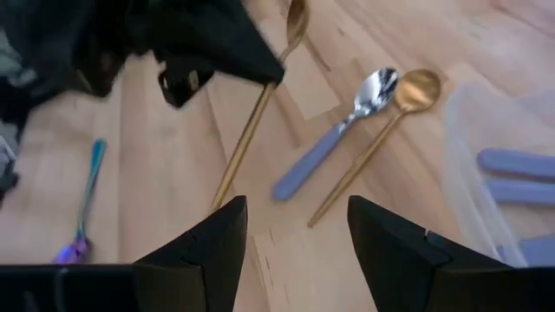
<question>my fingertips and the lilac-blue handle located at column 288, row 185, less than 24 centimetres apart?</question>
<answer>Yep.</answer>
<question>What two moves in the plane at right angles to the fingers would put the TCP in line with the lilac-handled silver spoon located at column 375, row 94? A rough figure will do.</question>
<answer>Right 8 centimetres, then up 2 centimetres.</answer>
<question>Give the along-axis distance from the fingertip plane to the lilac-handled silver spoon located at column 375, row 94. A rough figure will do.</question>
<answer>About 17 centimetres.</answer>
<question>Lateral offset direction of the gold spoon located at column 419, row 85 relative to the TCP: left or right?</question>
<answer>Right.</answer>
